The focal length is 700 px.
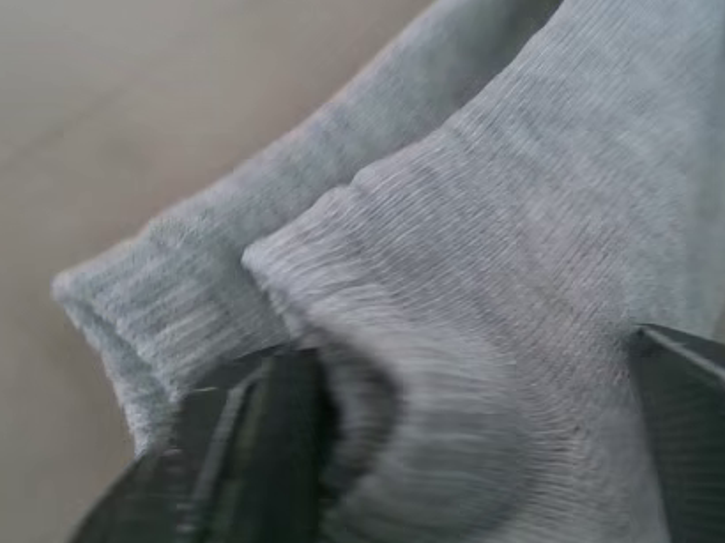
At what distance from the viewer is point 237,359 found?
9.1cm

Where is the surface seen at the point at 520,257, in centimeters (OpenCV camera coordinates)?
(2.4, -0.2, 10.7)

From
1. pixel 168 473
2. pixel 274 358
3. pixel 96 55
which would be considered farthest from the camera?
pixel 96 55

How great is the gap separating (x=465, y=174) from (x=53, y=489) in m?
0.074

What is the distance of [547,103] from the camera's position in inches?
4.63

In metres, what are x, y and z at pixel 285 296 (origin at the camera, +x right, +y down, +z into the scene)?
(-0.010, 0.004, 0.098)

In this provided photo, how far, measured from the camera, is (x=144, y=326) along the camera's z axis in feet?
0.323

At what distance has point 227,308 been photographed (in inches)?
3.93

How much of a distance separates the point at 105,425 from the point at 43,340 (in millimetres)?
15

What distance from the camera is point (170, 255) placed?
102mm

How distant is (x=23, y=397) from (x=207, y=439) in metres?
0.039

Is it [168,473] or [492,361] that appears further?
[492,361]

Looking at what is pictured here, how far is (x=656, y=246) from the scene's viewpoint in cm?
11.3

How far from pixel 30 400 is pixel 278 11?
0.271 ft

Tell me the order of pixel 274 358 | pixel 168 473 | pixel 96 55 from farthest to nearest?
pixel 96 55
pixel 274 358
pixel 168 473

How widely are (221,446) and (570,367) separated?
5.3cm

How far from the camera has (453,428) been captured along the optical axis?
0.281 feet

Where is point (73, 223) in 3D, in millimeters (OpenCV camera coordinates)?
(-43, -7, 106)

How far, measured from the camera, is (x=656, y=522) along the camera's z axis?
8.9 cm

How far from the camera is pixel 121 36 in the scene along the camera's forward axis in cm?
12.7

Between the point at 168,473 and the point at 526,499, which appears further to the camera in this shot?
the point at 526,499

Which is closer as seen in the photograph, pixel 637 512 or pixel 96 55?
pixel 637 512
